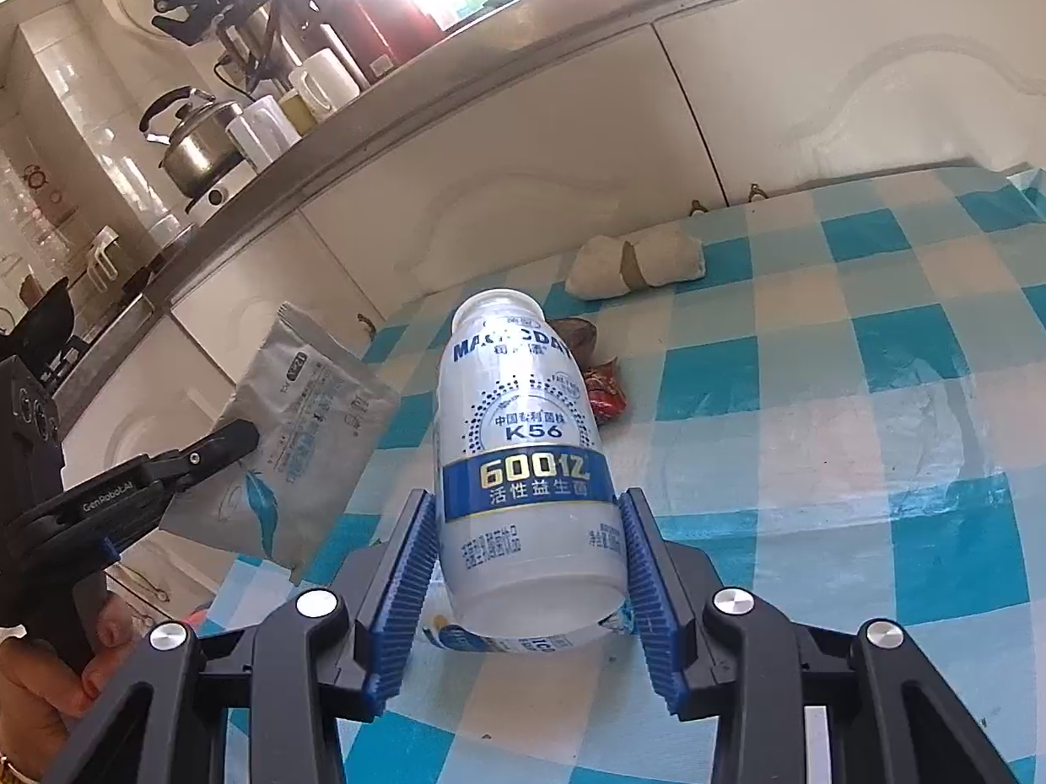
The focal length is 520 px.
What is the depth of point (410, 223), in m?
0.49
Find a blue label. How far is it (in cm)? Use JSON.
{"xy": [513, 475], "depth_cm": 10.1}
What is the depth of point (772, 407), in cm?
23.2
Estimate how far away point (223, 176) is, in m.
0.76
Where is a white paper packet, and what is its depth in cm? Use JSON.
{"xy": [320, 410], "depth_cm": 27.6}
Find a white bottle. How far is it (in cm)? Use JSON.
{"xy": [531, 532], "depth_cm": 9.4}
